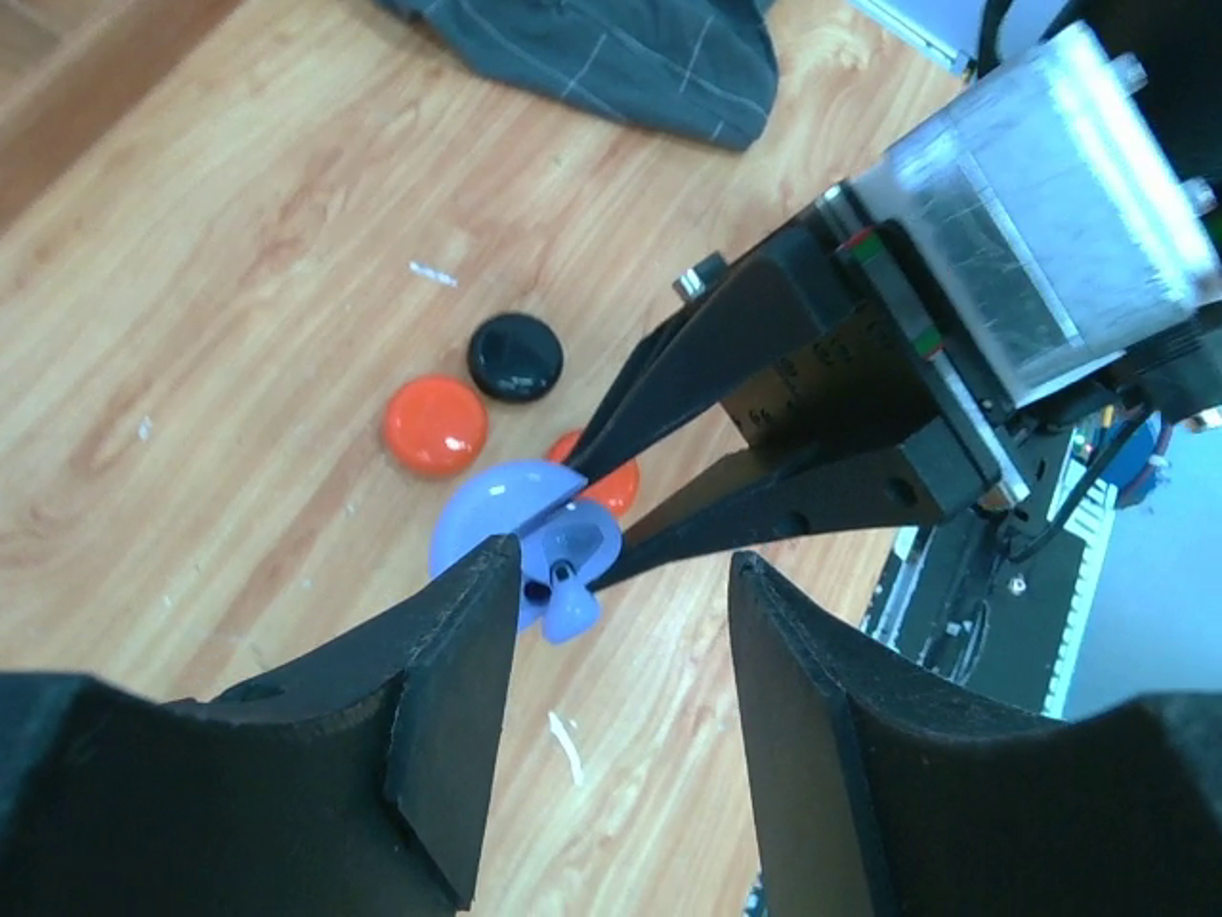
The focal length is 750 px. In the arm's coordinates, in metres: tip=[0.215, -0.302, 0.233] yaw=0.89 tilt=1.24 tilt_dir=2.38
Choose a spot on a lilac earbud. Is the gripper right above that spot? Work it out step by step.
Lilac earbud: at (569, 535)
Spot straight below the gripper: (516, 660)
Error right in the picture ≈ -0.003 m
Error up in the picture ≈ 0.017 m
Picture right, in the arm's axes = (cos(yaw), sin(yaw)) = (cos(0.89), sin(0.89)) = (0.629, 0.777)
Picture up, in the arm's axes = (-sin(yaw), cos(yaw)) = (-0.777, 0.629)
Move = error right * picture right + error up * picture up = -0.003 * (0.629, 0.777) + 0.017 * (-0.777, 0.629) = (-0.015, 0.008) m
New position = tip + move = (0.215, -0.302) + (-0.015, 0.008) = (0.200, -0.294) m
Distance to move = sqrt((-0.015)^2 + 0.008^2) = 0.017 m
Lined up (within 0.02 m)? 0.017 < 0.02, so yes
